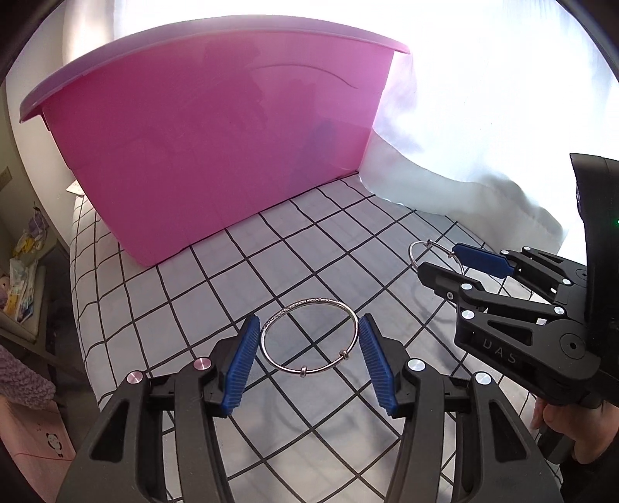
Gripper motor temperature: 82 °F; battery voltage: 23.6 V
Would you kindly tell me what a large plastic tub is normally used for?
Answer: It is normally used for holding or storing things.
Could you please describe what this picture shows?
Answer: A gripper holds a thin silver-coloured ring above a white surface with a black grid pattern, with a large pink tub behind it and a second gripper with another ring on the right.
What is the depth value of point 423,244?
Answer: Around 0.231m.
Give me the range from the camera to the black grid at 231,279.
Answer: Around 0.191m.
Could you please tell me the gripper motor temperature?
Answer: It is 82 °F.
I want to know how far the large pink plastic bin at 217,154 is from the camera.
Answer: Around 0.154m.
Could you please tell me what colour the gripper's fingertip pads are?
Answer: The fingertip pads are blue.
